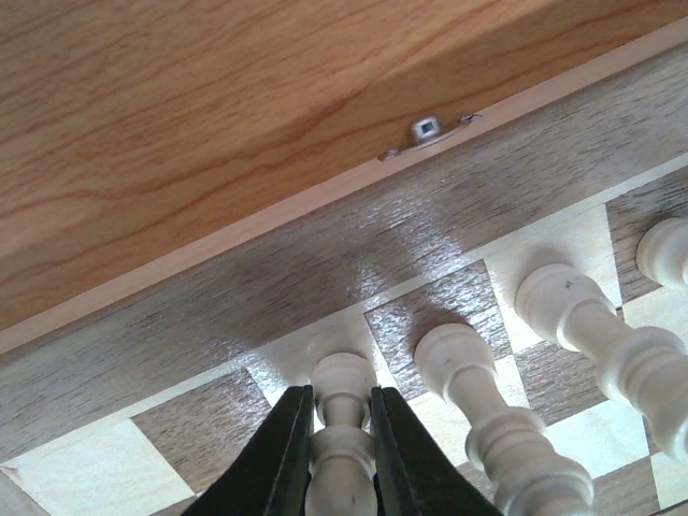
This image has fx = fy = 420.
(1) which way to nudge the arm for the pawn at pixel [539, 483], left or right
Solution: right
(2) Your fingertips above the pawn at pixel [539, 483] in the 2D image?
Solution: yes
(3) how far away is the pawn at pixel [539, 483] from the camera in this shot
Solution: about 6.2 centimetres
